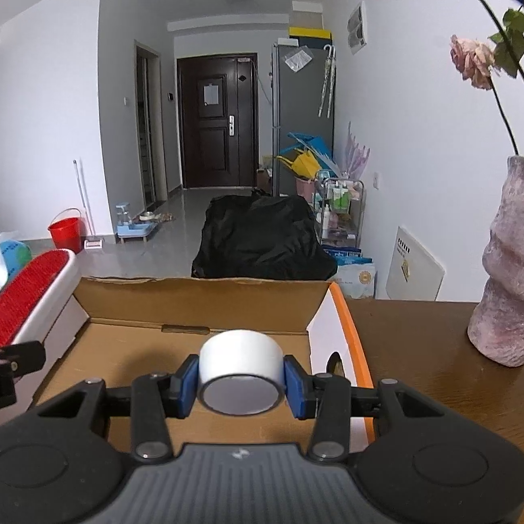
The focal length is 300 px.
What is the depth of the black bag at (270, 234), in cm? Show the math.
True size ≈ 51.1 cm
Endpoints: (201, 233), (317, 236)
Size in pixels = √((317 − 201)² + (236 − 233)²) = 116 px
Depth = focal length × true size / size in pixels = 300 × 51.1 / 116 = 132.2 cm
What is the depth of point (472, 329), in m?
0.311
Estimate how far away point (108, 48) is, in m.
1.836
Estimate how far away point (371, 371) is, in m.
0.289
